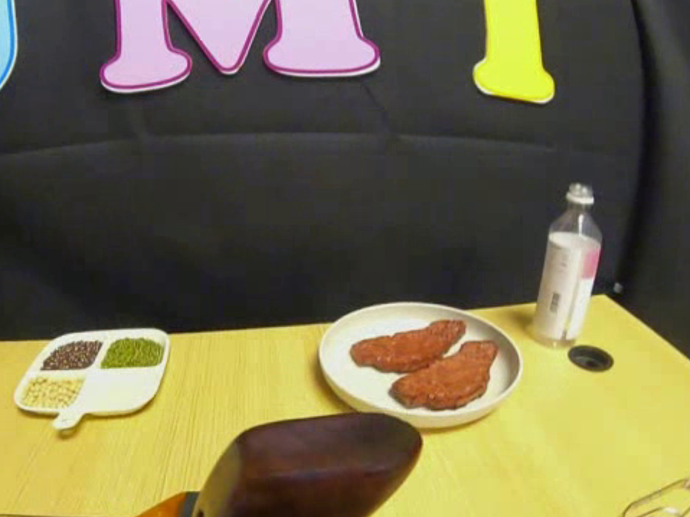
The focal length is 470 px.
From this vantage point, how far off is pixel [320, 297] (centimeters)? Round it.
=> 66cm, roughly.
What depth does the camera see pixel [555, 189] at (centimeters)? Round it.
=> Its depth is about 73cm.
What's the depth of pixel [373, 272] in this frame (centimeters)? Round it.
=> 67cm or so.
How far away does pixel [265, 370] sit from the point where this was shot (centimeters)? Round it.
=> 45cm.
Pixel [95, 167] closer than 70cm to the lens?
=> Yes.
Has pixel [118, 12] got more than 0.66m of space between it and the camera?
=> No.
